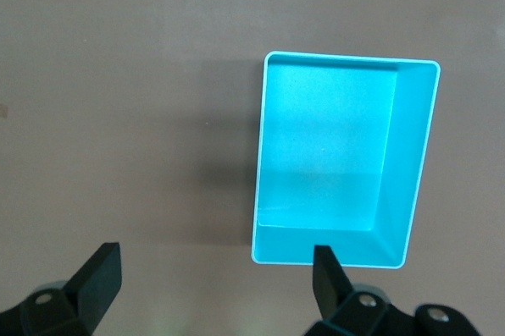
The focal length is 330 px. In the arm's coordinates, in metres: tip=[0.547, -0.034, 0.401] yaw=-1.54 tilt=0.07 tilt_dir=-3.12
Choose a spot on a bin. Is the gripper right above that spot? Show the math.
Bin: pixel (404, 158)
Going straight down, the gripper lands at: (233, 125)
Error right in the image ≈ 0.268 m
Error up in the image ≈ -0.048 m
Image right, in the arm's axes = (cos(yaw), sin(yaw)) = (cos(-1.54), sin(-1.54)) = (0.031, -1.000)
Image up, in the arm's axes = (-sin(yaw), cos(yaw)) = (1.000, 0.031)
Move = error right * image right + error up * image up = 0.268 * (0.031, -1.000) + (-0.048) * (1.000, 0.031) = (-0.040, -0.269) m
Goal = tip + move = (0.547, -0.034) + (-0.040, -0.269) = (0.507, -0.303) m
Length of the move = sqrt((-0.040)^2 + (-0.269)^2) = 0.272 m
Lined up (within 0.02 m)? 0.272 >= 0.02, so no
